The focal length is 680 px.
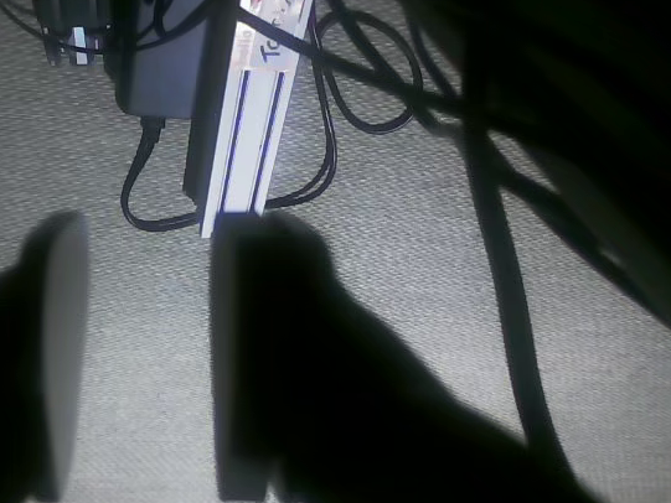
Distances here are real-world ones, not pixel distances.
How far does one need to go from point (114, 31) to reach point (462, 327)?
1.997ft

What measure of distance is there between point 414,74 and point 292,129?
0.408 feet

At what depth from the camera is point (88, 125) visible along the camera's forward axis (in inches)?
24.76

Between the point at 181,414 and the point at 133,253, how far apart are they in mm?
325

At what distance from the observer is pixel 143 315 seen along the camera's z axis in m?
0.814

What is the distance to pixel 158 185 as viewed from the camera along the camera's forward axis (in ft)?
2.280

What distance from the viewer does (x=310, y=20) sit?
1.903 feet

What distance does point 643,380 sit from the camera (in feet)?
3.746

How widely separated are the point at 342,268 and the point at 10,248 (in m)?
0.393

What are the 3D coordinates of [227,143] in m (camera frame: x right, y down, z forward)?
(-0.100, -0.099, 0.618)

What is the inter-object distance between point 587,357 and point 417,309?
303 mm

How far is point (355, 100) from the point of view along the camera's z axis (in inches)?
27.19

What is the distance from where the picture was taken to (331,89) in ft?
2.215

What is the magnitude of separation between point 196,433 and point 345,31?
2.092 feet

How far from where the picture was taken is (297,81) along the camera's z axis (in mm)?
659

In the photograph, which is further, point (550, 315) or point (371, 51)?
point (550, 315)

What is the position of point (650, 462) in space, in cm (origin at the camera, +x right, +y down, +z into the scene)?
(54.0, 37.8, 133.6)

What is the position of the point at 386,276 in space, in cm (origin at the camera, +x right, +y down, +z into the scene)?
(5.7, 3.2, 86.7)

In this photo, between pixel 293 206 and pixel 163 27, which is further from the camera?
pixel 293 206

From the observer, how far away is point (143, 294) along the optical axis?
0.791 m
